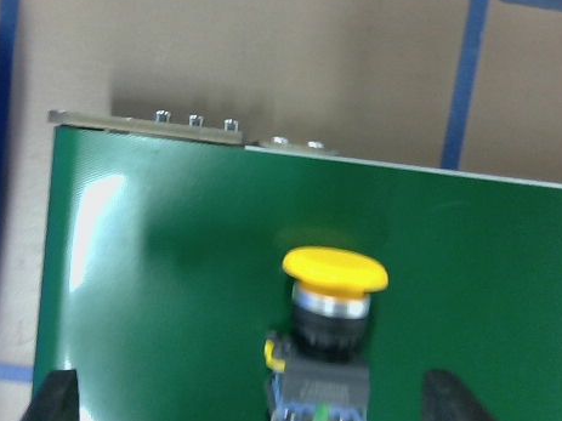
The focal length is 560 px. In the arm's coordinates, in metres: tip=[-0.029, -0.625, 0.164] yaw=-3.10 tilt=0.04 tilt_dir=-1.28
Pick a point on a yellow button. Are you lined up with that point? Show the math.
Yellow button: at (336, 273)
Spot straight below the gripper: (242, 297)
Error right in the picture ≈ 0.039 m
Error up in the picture ≈ 0.012 m
Picture right, in the arm's axes = (cos(yaw), sin(yaw)) = (cos(-3.10), sin(-3.10)) = (-0.999, -0.042)
Picture up, in the arm's axes = (-sin(yaw), cos(yaw)) = (0.042, -0.999)
Move = error right * picture right + error up * picture up = 0.039 * (-0.999, -0.042) + 0.012 * (0.042, -0.999) = (-0.038, -0.014) m
New position = tip + move = (-0.029, -0.625) + (-0.038, -0.014) = (-0.067, -0.639) m
Distance to move = sqrt((-0.038)^2 + (-0.014)^2) = 0.040 m
Lined up (within 0.02 m)? 0.040 >= 0.02, so no
